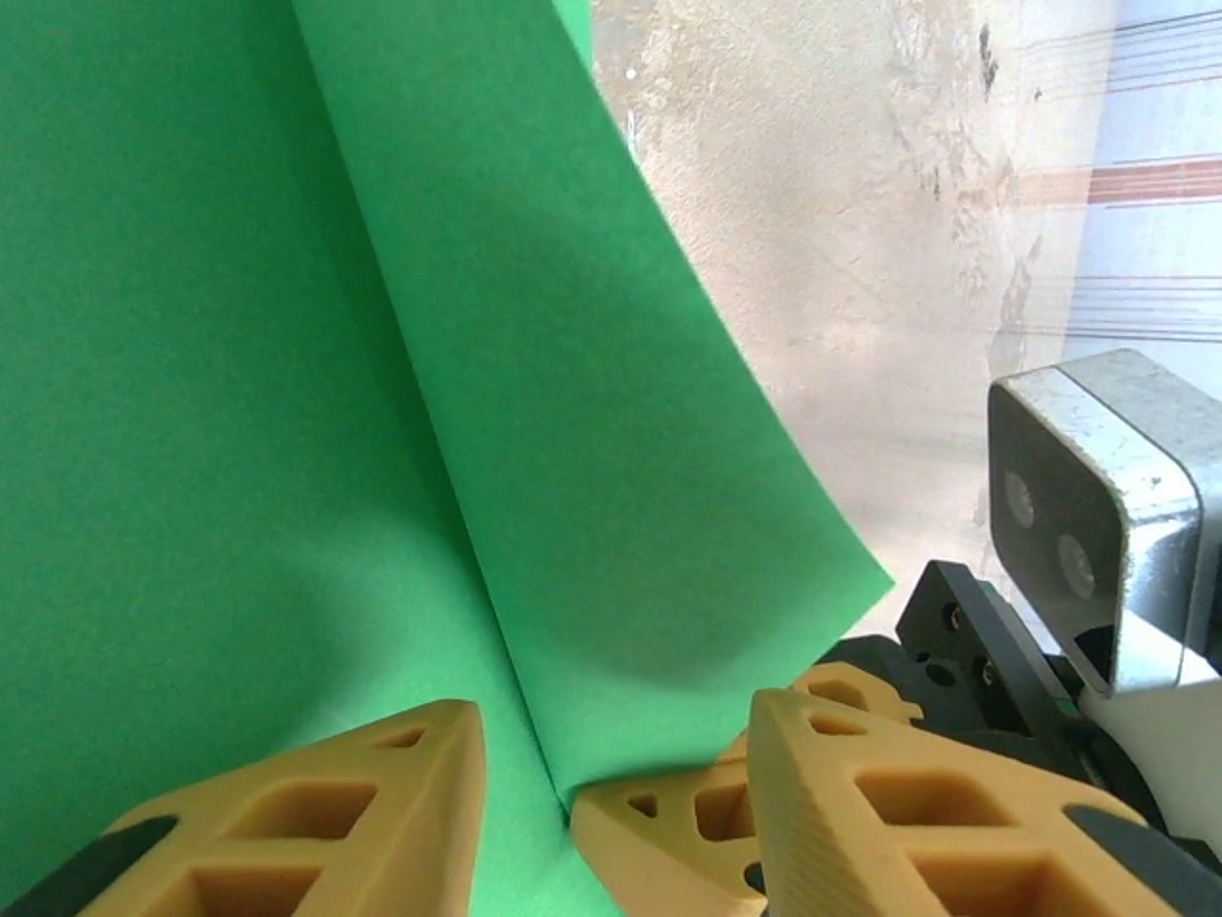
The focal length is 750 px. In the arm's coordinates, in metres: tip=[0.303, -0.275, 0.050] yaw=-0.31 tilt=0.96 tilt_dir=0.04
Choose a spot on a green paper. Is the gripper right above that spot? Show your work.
Green paper: pixel (621, 631)
Where the gripper would land: (436, 655)
Error right in the picture ≈ 0.015 m
Error up in the picture ≈ 0.006 m
Picture right, in the arm's axes = (cos(yaw), sin(yaw)) = (cos(-0.31), sin(-0.31)) = (0.952, -0.305)
Picture up, in the arm's axes = (-sin(yaw), cos(yaw)) = (0.305, 0.952)
Move = error right · picture right + error up · picture up = 0.015 · (0.952, -0.305) + 0.006 · (0.305, 0.952) = (0.016, 0.001) m
Goal = tip + move = (0.303, -0.275) + (0.016, 0.001) = (0.319, -0.274) m
Length of the move = √(0.016² + 0.001²) = 0.016 m
Lined up (within 0.02 m)? 0.016 < 0.02, so yes
